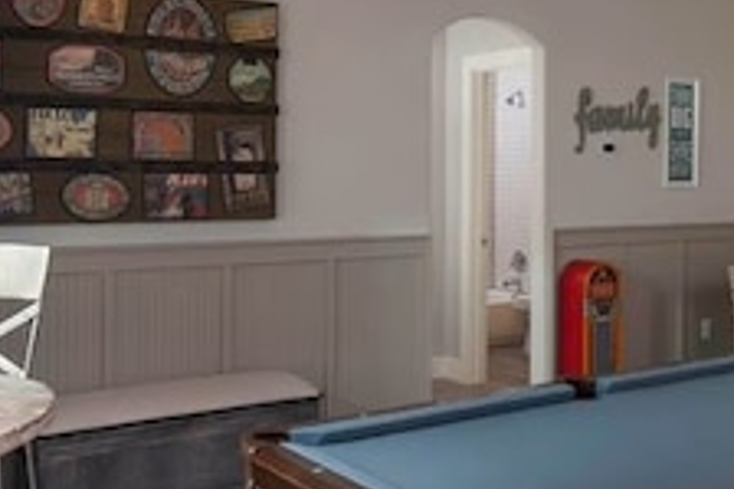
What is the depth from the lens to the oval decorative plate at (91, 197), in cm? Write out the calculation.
Edges: (61, 197), (130, 197)
Actual span across the line of sight ≈ 28.6 cm
Span in pixels = 130 − 61 = 69 px
Focal length ≈ 1000 px
Depth = focal length × actual span / span in pixels = 1000 × 28.6 / 69 = 414.5 cm
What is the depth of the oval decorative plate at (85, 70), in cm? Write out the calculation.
Edges: (46, 68), (126, 72)
Actual span across the line of sight ≈ 32.6 cm
Span in pixels = √((126 − 46)² + (72 − 68)²) = 80 px
Depth = focal length × actual span / span in pixels = 1000 × 32.6 / 80 = 407.5 cm
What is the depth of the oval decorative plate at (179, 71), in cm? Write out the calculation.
Edges: (144, 56), (214, 61)
Actual span across the line of sight ≈ 30.3 cm
Span in pixels = √((214 − 144)² + (61 − 56)²) = 70 px
Depth = focal length × actual span / span in pixels = 1000 × 30.3 / 70 = 432.9 cm
